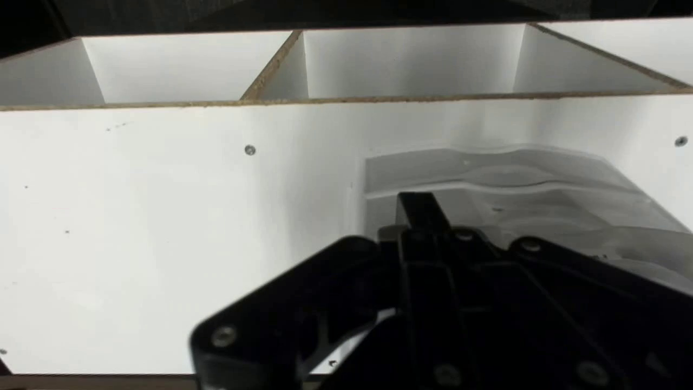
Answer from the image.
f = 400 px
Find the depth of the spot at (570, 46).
It's roughly 15.5 inches from the lens.

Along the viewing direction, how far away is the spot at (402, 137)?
Somewhere near 10.7 inches.

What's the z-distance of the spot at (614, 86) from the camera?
About 12.6 inches.

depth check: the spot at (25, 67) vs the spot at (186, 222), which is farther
The spot at (25, 67) is further away.

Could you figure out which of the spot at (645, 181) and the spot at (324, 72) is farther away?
The spot at (324, 72) is further away.

